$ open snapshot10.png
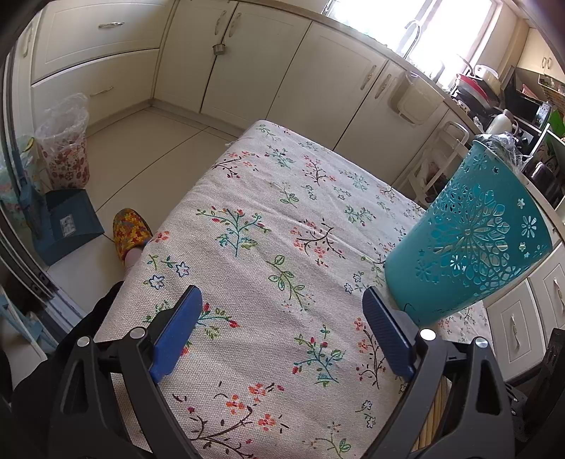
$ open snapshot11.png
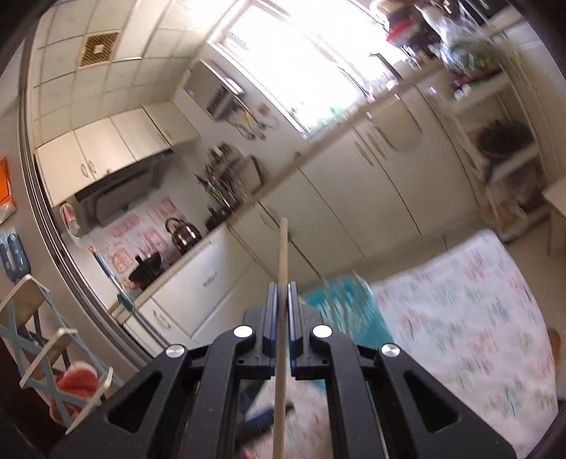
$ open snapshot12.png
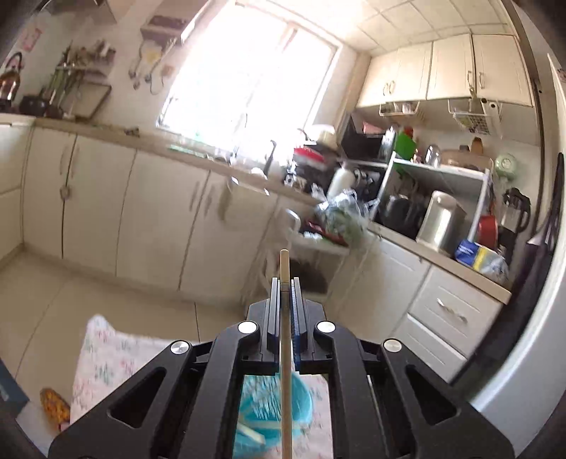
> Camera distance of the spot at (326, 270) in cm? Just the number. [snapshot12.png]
117.4
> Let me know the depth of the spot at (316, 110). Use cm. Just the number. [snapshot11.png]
126.1
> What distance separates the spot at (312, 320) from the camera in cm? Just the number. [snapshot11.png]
9.2
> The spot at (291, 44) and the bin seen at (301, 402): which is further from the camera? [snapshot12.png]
spot at (291, 44)
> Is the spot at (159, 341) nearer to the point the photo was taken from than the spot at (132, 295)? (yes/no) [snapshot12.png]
Yes.
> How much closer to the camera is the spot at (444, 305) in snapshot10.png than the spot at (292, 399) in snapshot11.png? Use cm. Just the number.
12.7
